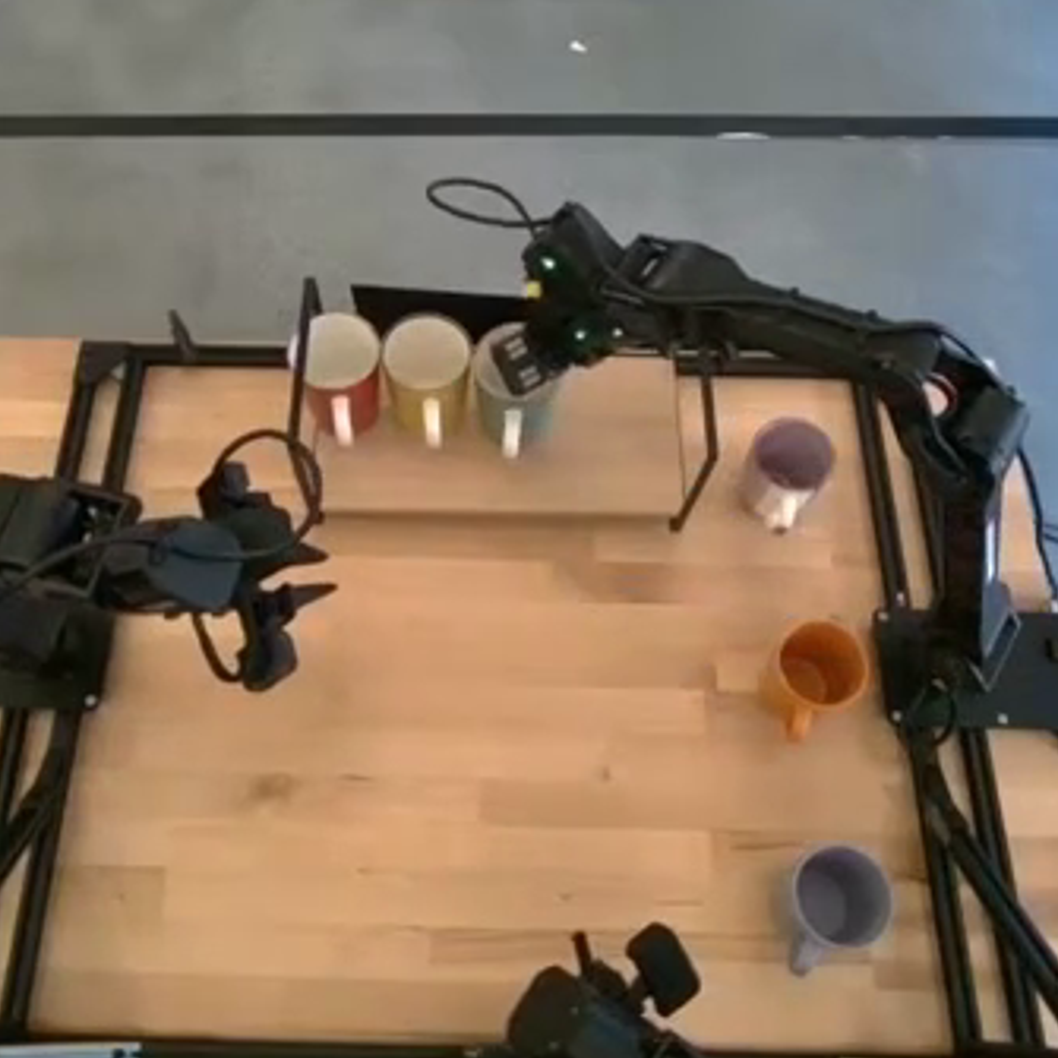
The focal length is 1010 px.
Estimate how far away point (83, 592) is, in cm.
66.8
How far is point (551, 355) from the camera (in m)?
0.97
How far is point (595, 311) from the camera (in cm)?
88.8
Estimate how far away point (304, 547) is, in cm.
84.4
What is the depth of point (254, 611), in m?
0.79
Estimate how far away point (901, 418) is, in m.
0.74
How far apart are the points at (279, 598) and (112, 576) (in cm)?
14.5
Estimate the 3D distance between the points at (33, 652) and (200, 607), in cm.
24.8
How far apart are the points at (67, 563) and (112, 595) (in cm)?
3.9
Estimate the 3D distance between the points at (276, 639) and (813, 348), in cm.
45.9
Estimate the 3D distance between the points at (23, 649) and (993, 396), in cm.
83.2
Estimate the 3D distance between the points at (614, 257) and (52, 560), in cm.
49.7
